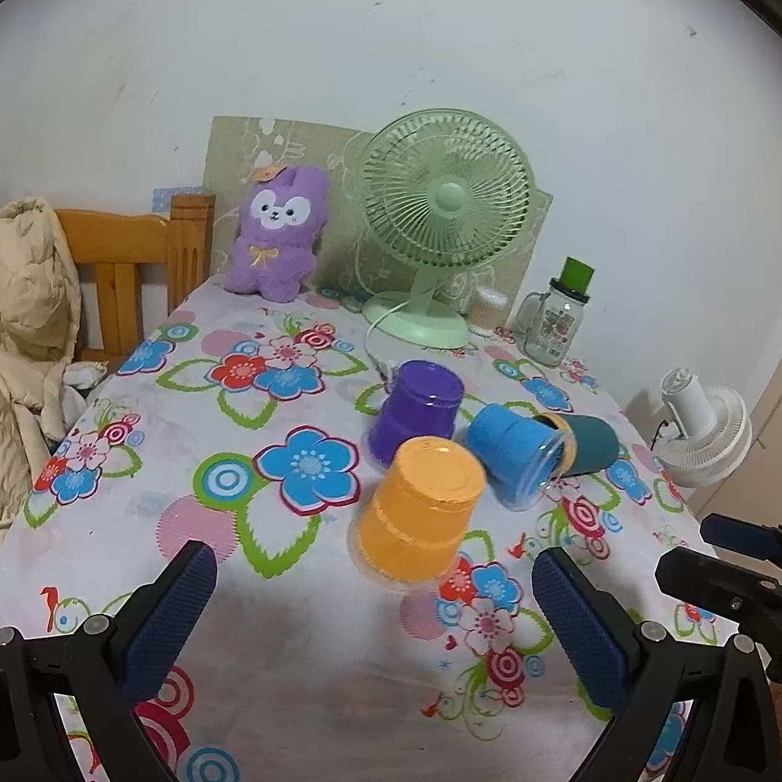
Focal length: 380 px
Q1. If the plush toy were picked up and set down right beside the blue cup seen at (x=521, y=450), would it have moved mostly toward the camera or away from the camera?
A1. Toward the camera

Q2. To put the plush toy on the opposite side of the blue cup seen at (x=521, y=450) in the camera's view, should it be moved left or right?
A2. Right

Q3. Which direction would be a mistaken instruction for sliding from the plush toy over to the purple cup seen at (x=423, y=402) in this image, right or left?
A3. Left

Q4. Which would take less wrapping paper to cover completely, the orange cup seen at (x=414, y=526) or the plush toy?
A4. The orange cup

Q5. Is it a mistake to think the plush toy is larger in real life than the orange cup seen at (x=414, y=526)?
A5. No

